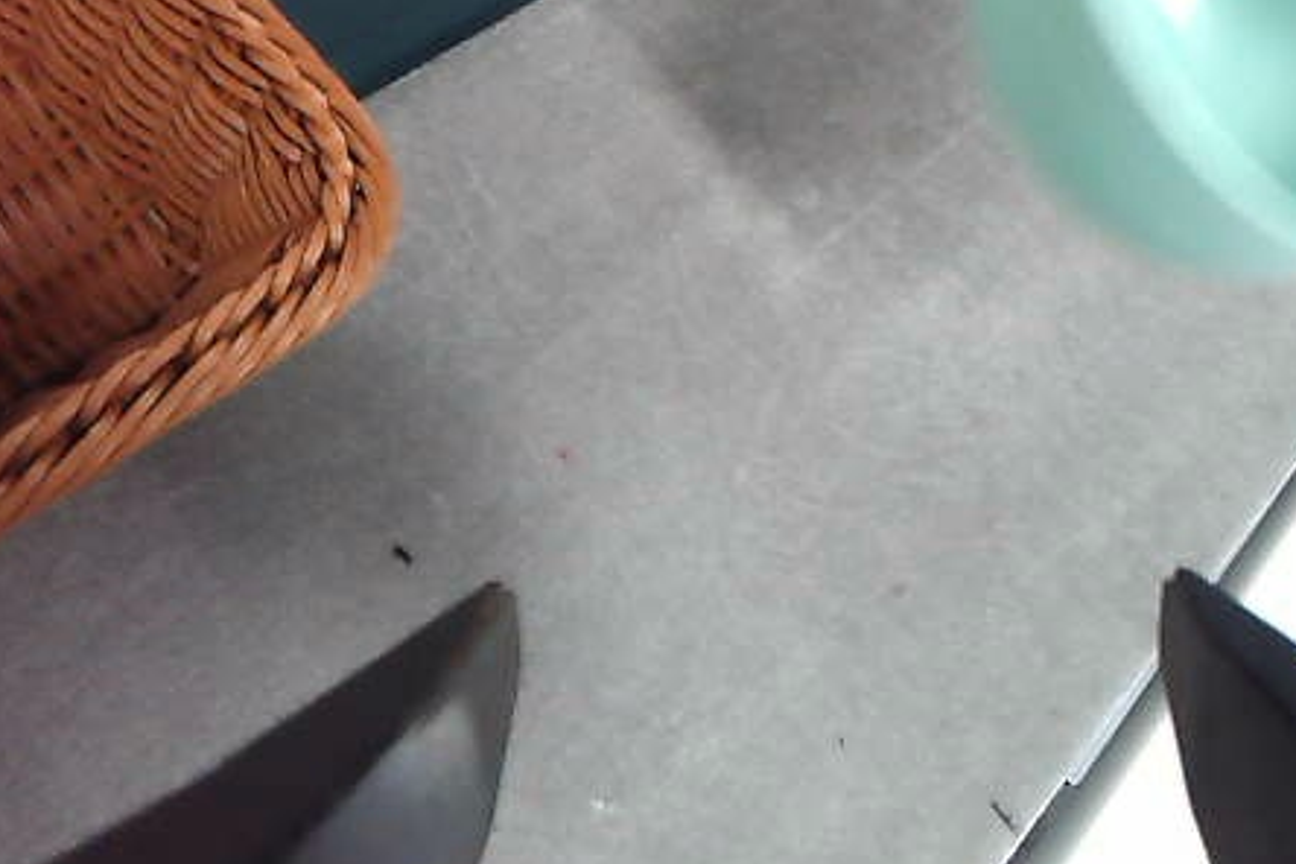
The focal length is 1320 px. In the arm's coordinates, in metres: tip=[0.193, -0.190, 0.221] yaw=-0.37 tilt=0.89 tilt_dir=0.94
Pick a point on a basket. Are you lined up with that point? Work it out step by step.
Basket: pixel (159, 179)
Where the gripper would land, going straight down: (573, 842)
Error right in the image: about -0.108 m
Error up in the image: about 0.131 m
Image right, in the arm's axes = (cos(yaw), sin(yaw)) = (cos(-0.37), sin(-0.37)) = (0.932, -0.362)
Image up, in the arm's axes = (-sin(yaw), cos(yaw)) = (0.362, 0.932)
Move = error right * image right + error up * image up = -0.108 * (0.932, -0.362) + 0.131 * (0.362, 0.932) = (-0.053, 0.161) m
Target = tip + move = (0.193, -0.190) + (-0.053, 0.161) = (0.140, -0.029) m
Length of the move = sqrt((-0.053)^2 + 0.161^2) = 0.169 m
Lined up (within 0.02 m)? 0.169 >= 0.02, so no
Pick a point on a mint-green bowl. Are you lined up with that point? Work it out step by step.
Mint-green bowl: pixel (1215, 30)
Where the gripper would land, going straight down: (573, 842)
Error right in the image: about 0.124 m
Error up in the image: about 0.175 m
Image right, in the arm's axes = (cos(yaw), sin(yaw)) = (cos(-0.37), sin(-0.37)) = (0.932, -0.362)
Image up, in the arm's axes = (-sin(yaw), cos(yaw)) = (0.362, 0.932)
Move = error right * image right + error up * image up = 0.124 * (0.932, -0.362) + 0.175 * (0.362, 0.932) = (0.179, 0.118) m
Target = tip + move = (0.193, -0.190) + (0.179, 0.118) = (0.372, -0.072) m
Length of the move = sqrt(0.179^2 + 0.118^2) = 0.214 m
Lined up (within 0.02 m)? 0.214 >= 0.02, so no
